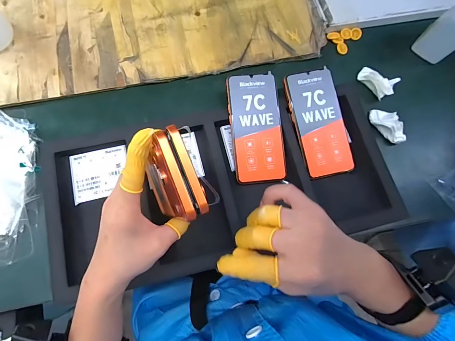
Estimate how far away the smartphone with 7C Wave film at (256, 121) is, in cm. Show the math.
Endpoints: (250, 75), (262, 182)
True size ≈ 15.9 cm
Apparent size = √((262 - 250)² + (182 - 75)²) = 108 px
Focal length ≈ 270 px
Distance = focal length × true size / apparent size = 270 × 15.9 / 108 = 39.8 cm
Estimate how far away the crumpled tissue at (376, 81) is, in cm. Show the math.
Endpoints: (356, 78), (394, 90)
True size ≈ 6.4 cm
Apparent size = √((394 - 356)² + (90 - 78)²) = 40 px
Distance = focal length × true size / apparent size = 270 × 6.4 / 40 = 43.2 cm
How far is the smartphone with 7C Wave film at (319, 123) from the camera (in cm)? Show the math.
Endpoints: (304, 73), (334, 174)
True size ≈ 15.8 cm
Apparent size = √((334 - 304)² + (174 - 73)²) = 105 px
Distance = focal length × true size / apparent size = 270 × 15.8 / 105 = 40.6 cm
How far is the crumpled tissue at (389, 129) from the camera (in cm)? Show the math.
Endpoints: (373, 109), (404, 142)
True size ≈ 7.0 cm
Apparent size = √((404 - 373)² + (142 - 109)²) = 45 px
Distance = focal length × true size / apparent size = 270 × 7.0 / 45 = 42.0 cm
